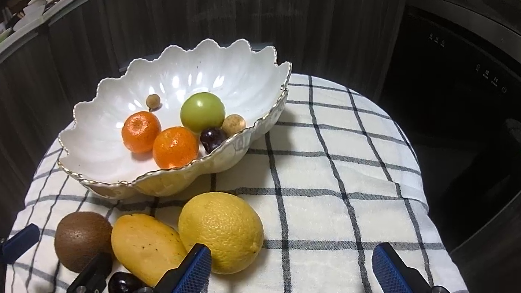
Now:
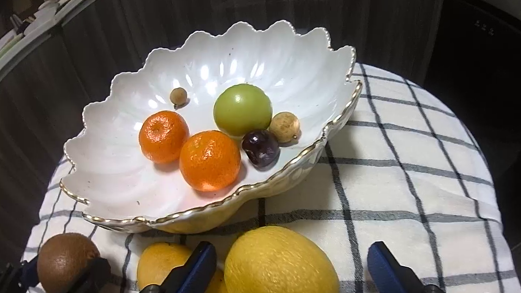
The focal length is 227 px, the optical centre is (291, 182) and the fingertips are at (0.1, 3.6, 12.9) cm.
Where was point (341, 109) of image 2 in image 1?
[270, 110]
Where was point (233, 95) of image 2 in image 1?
[196, 100]
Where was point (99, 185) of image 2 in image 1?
[89, 168]
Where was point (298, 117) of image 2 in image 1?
[245, 118]
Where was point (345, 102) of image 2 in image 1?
[274, 104]
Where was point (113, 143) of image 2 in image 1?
[98, 137]
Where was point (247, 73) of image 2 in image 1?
[210, 83]
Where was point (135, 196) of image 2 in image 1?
[117, 177]
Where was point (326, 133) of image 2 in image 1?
[256, 125]
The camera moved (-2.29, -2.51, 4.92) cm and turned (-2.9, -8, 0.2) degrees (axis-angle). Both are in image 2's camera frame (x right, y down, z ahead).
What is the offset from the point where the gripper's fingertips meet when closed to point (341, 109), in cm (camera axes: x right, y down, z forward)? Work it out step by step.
Same point in image 1: (270, 110)
Lens distortion: too large to triangulate
Depth by eye ≈ 13.0 cm
Right of the camera ≈ 3.0 cm
Down from the camera ≈ -4.4 cm
Offset = (right, down, depth) - fingertips = (3.0, -4.4, 13.0) - (0.1, 3.6, 12.9) = (2.9, -8.0, 0.1) cm
Between the fingers? no
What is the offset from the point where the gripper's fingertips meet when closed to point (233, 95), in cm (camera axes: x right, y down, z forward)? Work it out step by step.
Same point in image 1: (196, 100)
Lens distortion: too large to triangulate
Depth by eye ≈ 16.3 cm
Right of the camera ≈ -4.5 cm
Down from the camera ≈ -6.8 cm
Offset = (right, down, depth) - fingertips = (-4.5, -6.8, 16.3) - (0.1, 3.6, 12.9) = (-4.6, -10.4, 3.4) cm
Between the fingers? no
